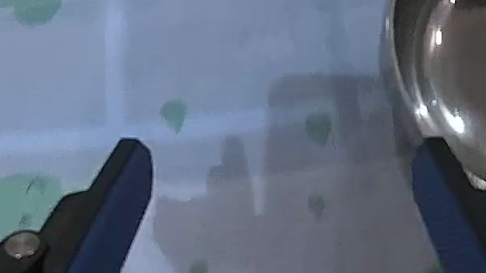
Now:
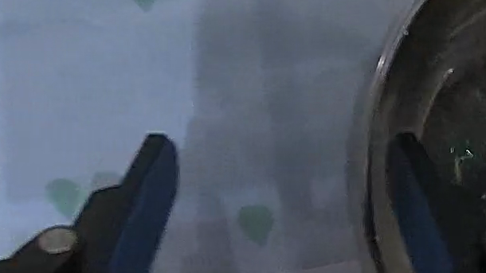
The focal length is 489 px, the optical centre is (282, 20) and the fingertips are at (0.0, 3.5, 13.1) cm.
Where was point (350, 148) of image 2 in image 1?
[383, 69]
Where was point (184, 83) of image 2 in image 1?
[263, 30]
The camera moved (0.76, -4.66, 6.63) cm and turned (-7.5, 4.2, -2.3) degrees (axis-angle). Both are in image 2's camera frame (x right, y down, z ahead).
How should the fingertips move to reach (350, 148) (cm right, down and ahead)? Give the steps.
Match in image 1: (383, 69)
Lens distortion: small
Corrected for the turn = (383, 69) rotated by (7.5, -4.2, 2.3) degrees = (345, 8)
Parallax in y = 8 - 148 = -140 px
Pixels from centre = 8 - 20 = -12 px
Depth = (focal length * move down - pixels from centre * move ahead) / parallax = (489 * (-4.66) - (-12) * 6.63) / (-140) = (-2278.74 - (-79.56)) / (-140) = -2199.18 / (-140) = 15.7 cm
Right of the camera = (x - centre x) * depth / focal length = (350 - 282) * 15.7 / 489 = 2.2 cm
Down from the camera = (y - centre y) * depth / focal length = (148 - 20) * 15.7 / 489 = 4.1 cm
Offset = (right, down, depth) - fingertips = (2.2, 4.1, 15.7) - (0.0, 3.5, 13.1) = (2.2, 0.6, 2.6) cm
Would closing now pinch that exact spot? no
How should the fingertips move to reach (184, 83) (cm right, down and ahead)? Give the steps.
Match in image 1: (263, 30)
Lens distortion: small
Corrected for the turn = (263, 30) rotated by (7.5, -4.2, 2.3) degrees = (228, -36)
Parallax in y = -36 - 83 = -119 px
Pixels from centre = -36 - 20 = -56 px
Depth = (focal length * move down - pixels from centre * move ahead) / parallax = (489 * (-4.66) - (-56) * 6.63) / (-119) = (-2278.74 - (-371.28)) / (-119) = -1907.46 / (-119) = 16.0 cm
Right of the camera = (x - centre x) * depth / focal length = (184 - 282) * 16.0 / 489 = -3.2 cm
Down from the camera = (y - centre y) * depth / focal length = (83 - 20) * 16.0 / 489 = 2.1 cm
Offset = (right, down, depth) - fingertips = (-3.2, 2.1, 16.0) - (0.0, 3.5, 13.1) = (-3.2, -1.4, 2.9) cm
Would closing now pinch that exact spot? no
